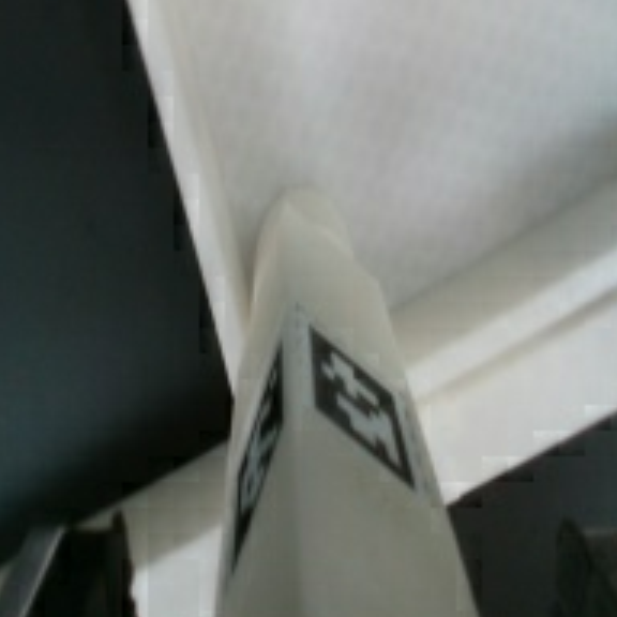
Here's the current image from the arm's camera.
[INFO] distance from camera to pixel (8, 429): 18.3 cm
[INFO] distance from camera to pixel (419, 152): 16.7 cm
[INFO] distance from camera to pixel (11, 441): 18.4 cm
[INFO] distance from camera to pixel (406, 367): 16.4 cm
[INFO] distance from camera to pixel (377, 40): 15.8 cm
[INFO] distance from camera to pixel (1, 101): 15.8 cm
